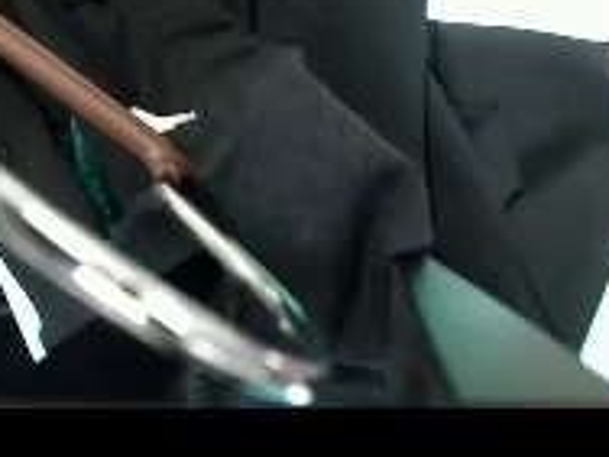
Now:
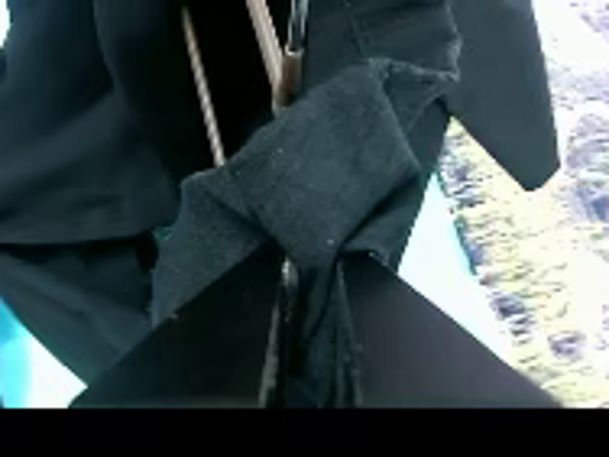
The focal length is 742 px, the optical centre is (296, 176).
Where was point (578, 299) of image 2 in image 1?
out of view
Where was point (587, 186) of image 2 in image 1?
out of view
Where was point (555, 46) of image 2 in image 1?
out of view
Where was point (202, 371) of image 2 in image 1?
on the gripper
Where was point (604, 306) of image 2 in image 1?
out of view
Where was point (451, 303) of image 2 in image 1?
out of view
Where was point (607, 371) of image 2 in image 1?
out of view
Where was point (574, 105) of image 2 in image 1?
out of view
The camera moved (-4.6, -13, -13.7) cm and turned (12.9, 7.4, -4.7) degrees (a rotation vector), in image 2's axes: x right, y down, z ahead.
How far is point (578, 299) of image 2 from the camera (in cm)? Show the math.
In image 1: out of view, so can't triangulate
Depth ≈ 55.6 cm
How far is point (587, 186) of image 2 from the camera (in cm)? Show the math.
In image 1: out of view, so can't triangulate
Depth ≈ 57.5 cm
